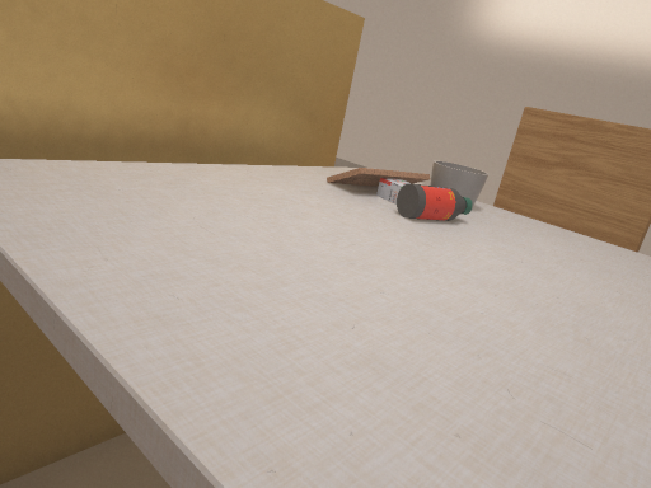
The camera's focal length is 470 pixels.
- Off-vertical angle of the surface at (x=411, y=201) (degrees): 0°
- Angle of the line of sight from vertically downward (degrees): 72°
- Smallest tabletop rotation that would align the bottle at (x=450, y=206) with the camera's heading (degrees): 59°
